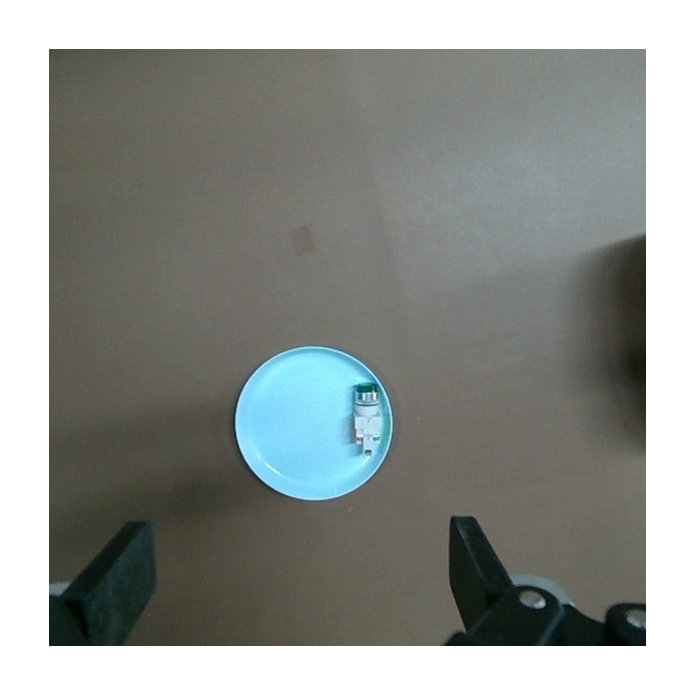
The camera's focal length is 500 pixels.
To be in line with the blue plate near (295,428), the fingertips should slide 4.0 cm left.
